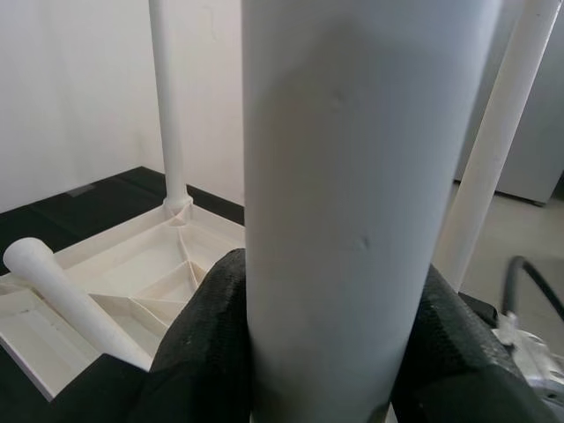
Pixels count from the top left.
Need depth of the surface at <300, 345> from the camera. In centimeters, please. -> 5.8
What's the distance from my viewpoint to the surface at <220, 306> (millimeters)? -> 66
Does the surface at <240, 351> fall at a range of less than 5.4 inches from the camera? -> yes
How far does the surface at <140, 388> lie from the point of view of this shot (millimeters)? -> 61
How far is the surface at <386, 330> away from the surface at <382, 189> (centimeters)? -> 2.3
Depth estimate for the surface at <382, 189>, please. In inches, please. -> 2.2
